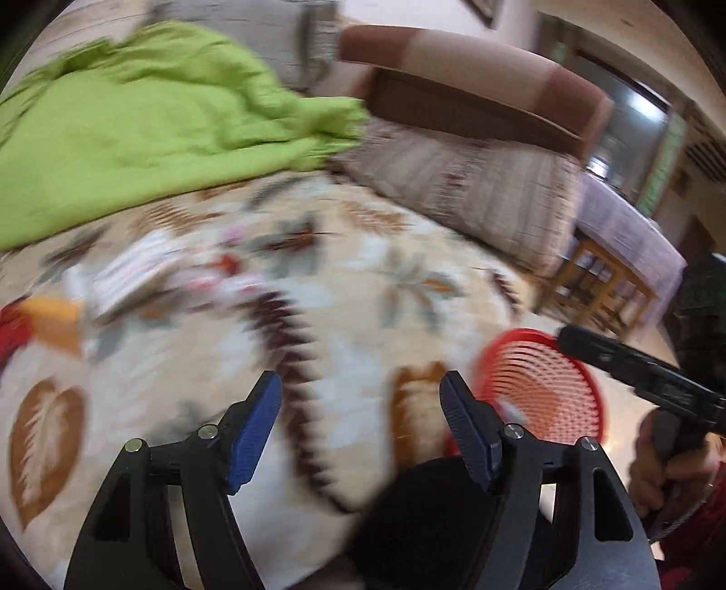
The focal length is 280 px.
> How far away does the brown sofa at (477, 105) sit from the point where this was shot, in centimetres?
About 57.1 cm.
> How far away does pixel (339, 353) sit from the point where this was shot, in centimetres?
About 25.9 cm.
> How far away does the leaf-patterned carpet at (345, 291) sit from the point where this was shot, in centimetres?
About 33.1 cm.
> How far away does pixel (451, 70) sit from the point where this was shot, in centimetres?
About 54.1 cm.
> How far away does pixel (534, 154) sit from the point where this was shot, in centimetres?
About 50.1 cm.
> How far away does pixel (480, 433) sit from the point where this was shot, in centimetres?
About 7.4 cm.
